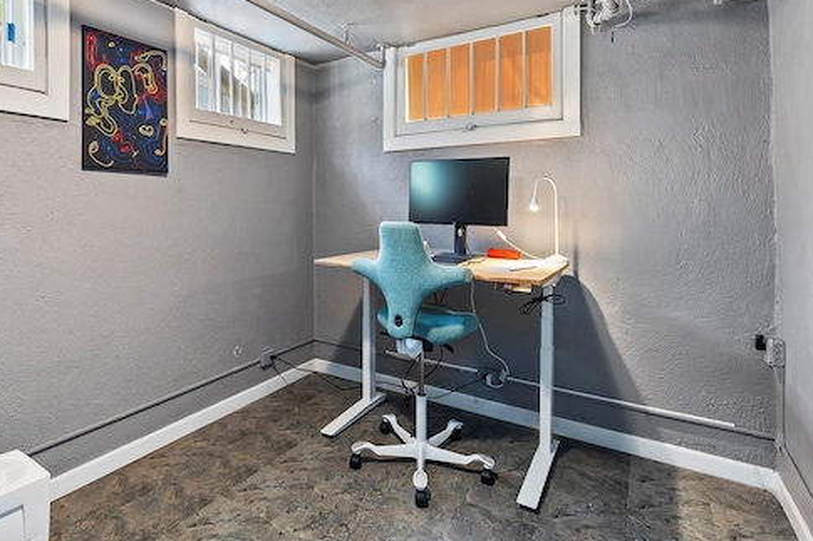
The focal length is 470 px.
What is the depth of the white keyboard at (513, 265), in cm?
227.3
